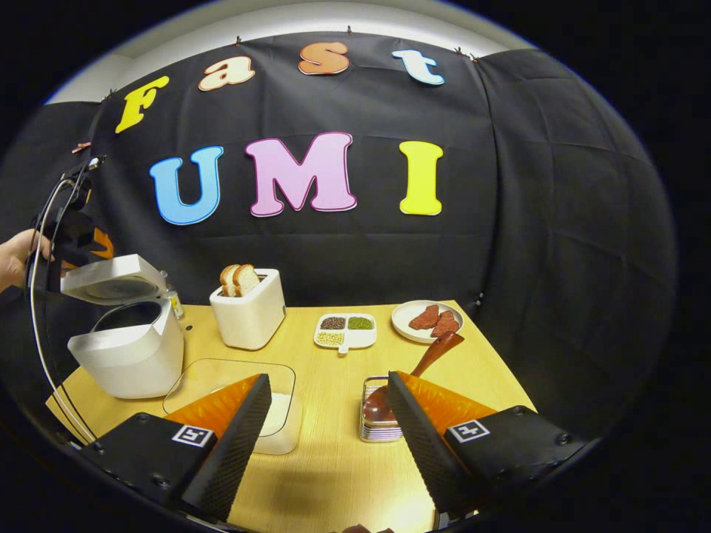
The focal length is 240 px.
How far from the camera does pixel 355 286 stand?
863mm

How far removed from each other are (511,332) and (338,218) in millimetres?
859

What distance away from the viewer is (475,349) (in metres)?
0.499

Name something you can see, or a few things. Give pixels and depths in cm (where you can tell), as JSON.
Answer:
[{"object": "wooden table", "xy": [332, 474]}, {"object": "chopstick holder", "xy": [375, 426], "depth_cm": 25.7}, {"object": "wooden spoon", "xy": [435, 349]}, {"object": "white rice cooker", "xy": [127, 358]}, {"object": "divided dish", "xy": [346, 331], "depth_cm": 59.7}]

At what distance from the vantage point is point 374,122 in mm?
696

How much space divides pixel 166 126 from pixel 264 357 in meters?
1.037

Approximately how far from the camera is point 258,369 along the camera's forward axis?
0.350 metres

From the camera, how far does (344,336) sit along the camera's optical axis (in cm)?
57.5

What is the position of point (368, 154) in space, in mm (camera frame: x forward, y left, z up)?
(731, -56, 438)

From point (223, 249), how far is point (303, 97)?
70.7 centimetres

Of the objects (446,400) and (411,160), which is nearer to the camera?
(446,400)

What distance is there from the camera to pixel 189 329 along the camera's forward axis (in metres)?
0.575

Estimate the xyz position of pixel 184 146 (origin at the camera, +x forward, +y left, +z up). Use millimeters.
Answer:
(595, 613, 527)

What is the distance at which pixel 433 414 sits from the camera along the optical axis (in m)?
0.085

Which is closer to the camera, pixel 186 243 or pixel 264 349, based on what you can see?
pixel 264 349

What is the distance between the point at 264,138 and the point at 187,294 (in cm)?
73.8

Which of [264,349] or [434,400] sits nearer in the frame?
[434,400]

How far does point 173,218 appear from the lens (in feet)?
2.189
